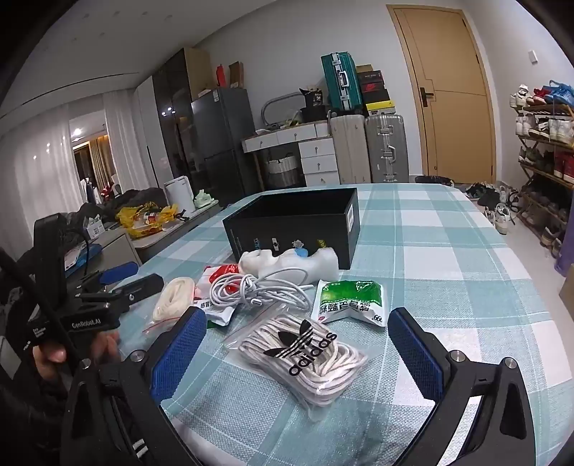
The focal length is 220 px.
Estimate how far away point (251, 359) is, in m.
0.16
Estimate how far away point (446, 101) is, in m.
1.49
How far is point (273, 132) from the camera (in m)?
1.97
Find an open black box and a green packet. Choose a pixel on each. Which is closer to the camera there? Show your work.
Open black box: pixel (298, 222), depth ≈ 26.4 cm
Green packet: pixel (352, 301), depth ≈ 19.6 cm
Compare the depths: 19.6 < 26.4
Closer: green packet
